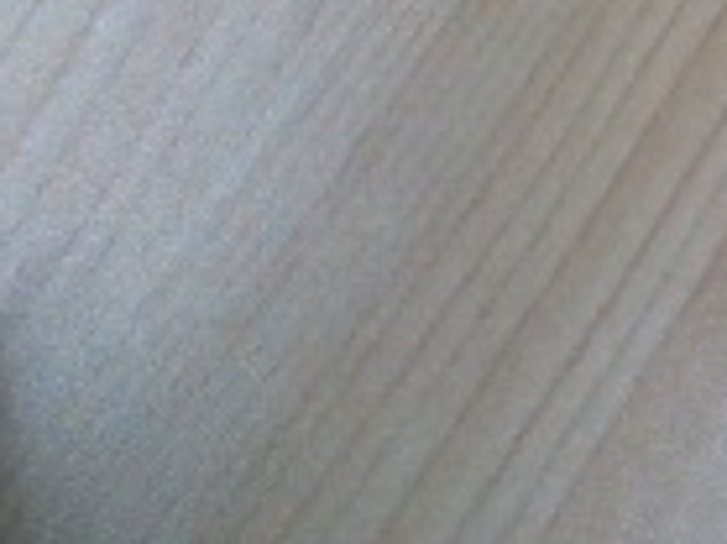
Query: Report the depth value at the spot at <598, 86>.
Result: Around 10.8 cm.
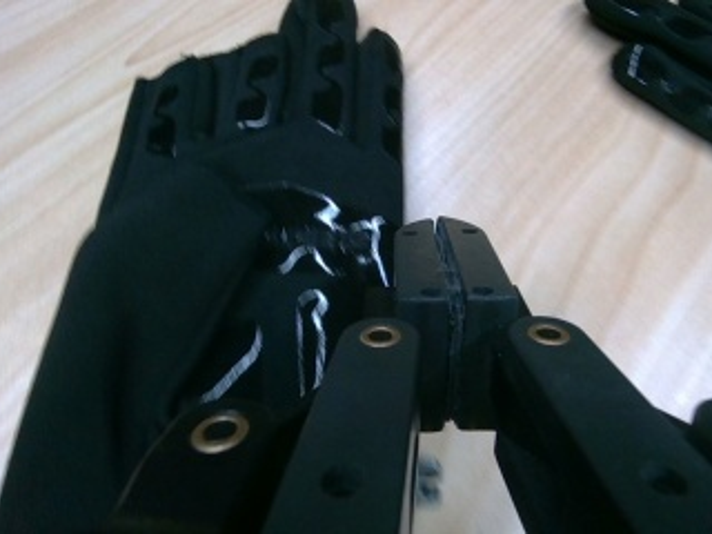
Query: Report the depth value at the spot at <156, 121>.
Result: Around 17.7 cm.
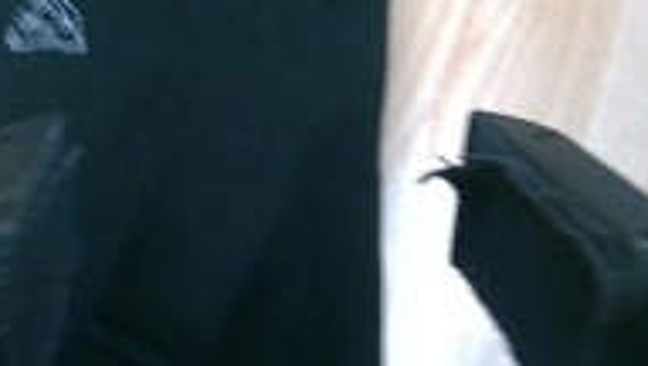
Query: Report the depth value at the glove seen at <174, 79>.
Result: Around 16.8 cm.
